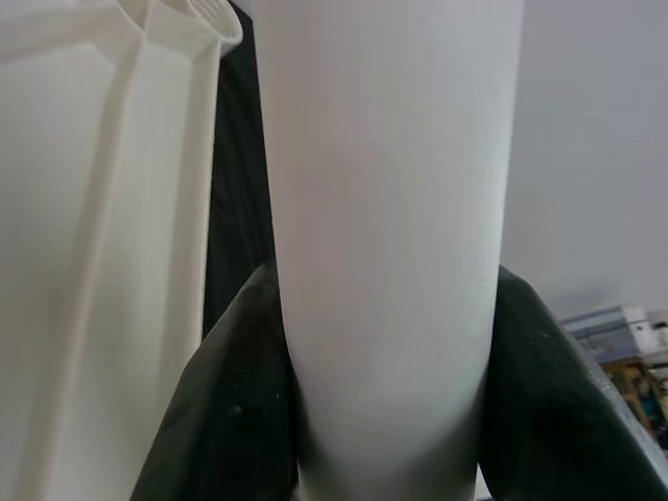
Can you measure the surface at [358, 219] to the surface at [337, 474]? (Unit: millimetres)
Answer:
39 millimetres
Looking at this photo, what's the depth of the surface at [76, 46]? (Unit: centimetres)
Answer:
27.0 centimetres
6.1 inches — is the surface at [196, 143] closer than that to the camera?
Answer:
No
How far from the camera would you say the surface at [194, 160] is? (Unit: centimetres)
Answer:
30.7 centimetres
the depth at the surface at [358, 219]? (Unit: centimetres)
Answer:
5.5 centimetres
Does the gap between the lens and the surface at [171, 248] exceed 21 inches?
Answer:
No
